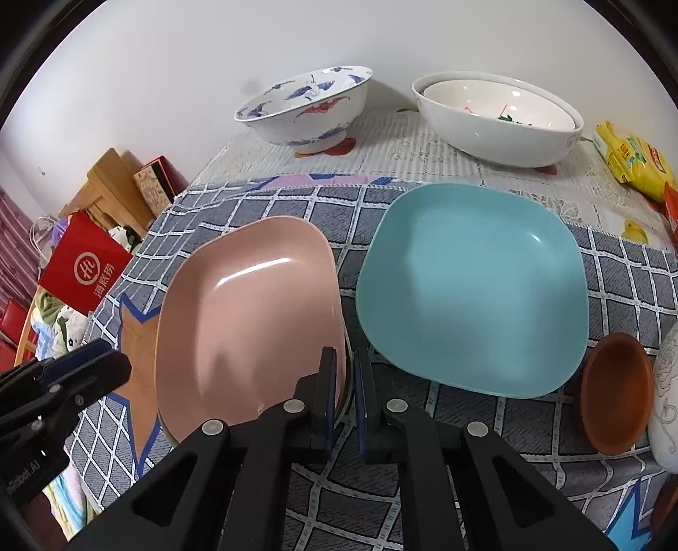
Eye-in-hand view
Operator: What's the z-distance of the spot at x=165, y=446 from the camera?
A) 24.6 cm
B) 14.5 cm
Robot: B
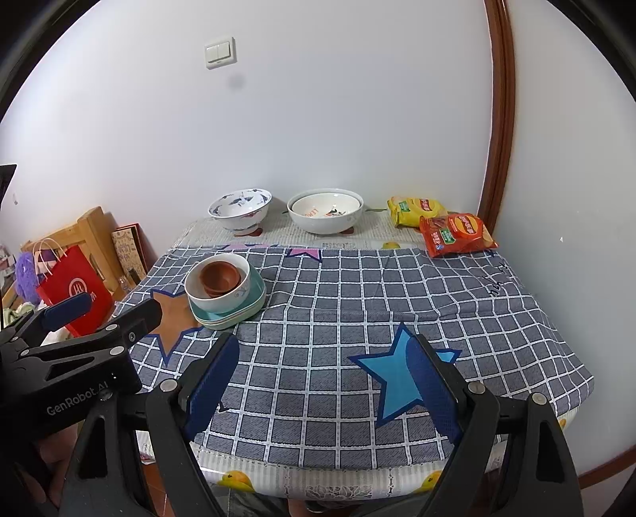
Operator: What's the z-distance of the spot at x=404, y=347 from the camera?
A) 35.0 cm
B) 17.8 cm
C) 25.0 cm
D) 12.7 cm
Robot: A
